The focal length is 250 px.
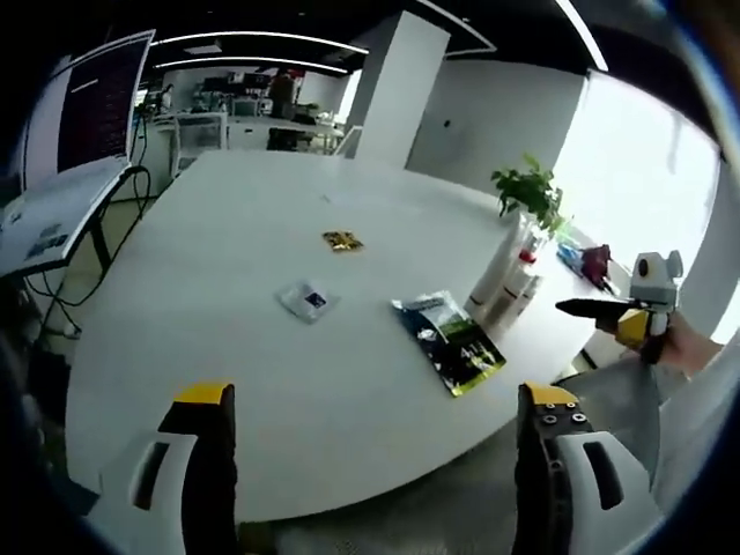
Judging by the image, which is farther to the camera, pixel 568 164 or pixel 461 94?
pixel 461 94

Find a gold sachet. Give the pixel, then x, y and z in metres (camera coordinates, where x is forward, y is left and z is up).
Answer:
(342, 241), at (0.449, 0.059, 0.067)

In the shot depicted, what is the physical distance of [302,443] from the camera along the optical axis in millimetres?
169

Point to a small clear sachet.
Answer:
[308,300]

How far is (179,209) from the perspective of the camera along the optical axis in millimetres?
390

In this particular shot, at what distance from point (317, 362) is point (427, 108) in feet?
12.997

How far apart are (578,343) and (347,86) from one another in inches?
237.69

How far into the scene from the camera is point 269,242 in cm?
38.6

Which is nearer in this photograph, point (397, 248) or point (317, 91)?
point (397, 248)

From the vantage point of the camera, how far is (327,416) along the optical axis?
197 mm

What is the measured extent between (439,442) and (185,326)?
30.3cm

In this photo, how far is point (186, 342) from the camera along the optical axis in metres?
0.201

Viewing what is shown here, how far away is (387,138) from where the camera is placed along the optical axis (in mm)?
2665

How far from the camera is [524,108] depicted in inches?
76.24

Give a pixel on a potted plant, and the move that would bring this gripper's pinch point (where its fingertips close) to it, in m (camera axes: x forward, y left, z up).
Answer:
(526, 191), offset (0.752, -0.669, 0.426)

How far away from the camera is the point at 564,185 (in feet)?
5.960

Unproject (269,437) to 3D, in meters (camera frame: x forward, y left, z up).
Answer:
(0.163, 0.090, -0.139)

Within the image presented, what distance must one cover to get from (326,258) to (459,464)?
0.347 metres

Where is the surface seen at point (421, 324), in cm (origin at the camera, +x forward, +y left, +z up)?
(32.5, -6.3, -6.4)

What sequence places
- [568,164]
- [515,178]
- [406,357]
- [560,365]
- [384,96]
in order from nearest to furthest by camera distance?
[406,357] < [560,365] < [515,178] < [568,164] < [384,96]
